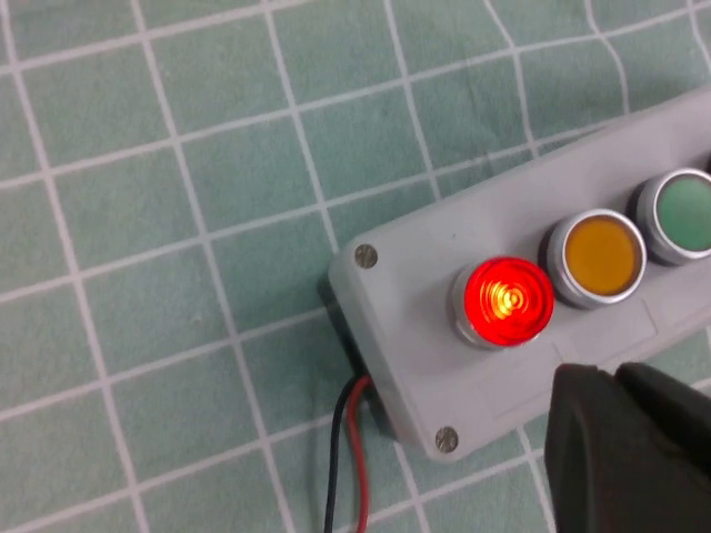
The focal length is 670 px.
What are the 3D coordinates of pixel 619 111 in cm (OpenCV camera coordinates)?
(11.5, -7.0, 28.9)

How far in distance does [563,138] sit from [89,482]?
226 millimetres

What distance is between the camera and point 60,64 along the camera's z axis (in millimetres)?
253

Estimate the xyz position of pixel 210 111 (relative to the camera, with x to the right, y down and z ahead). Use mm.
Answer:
(-53, -63, 260)

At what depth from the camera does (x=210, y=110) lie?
0.26 m

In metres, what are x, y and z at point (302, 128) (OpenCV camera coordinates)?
(-0.018, -0.058, 0.265)

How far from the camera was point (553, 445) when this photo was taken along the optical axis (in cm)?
11.5

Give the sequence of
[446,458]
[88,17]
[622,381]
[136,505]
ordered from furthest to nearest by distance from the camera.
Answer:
[88,17] > [136,505] > [446,458] > [622,381]

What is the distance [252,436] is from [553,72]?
0.632ft

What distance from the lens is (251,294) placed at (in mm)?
252

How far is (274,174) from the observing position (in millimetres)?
260

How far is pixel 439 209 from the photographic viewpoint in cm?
20.2

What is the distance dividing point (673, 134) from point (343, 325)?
0.428ft

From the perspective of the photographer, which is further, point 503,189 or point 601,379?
point 503,189

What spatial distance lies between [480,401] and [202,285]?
112mm

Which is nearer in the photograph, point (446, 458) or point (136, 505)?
point (446, 458)

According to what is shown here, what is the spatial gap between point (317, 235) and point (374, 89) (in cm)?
6.5

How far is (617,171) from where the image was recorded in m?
0.21

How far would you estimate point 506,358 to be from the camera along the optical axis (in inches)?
7.76

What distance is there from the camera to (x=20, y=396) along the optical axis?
0.769 ft

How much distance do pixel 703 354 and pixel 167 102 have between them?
0.770 ft

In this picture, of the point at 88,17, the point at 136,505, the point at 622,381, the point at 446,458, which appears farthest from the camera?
the point at 88,17

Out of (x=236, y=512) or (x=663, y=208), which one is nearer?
(x=663, y=208)
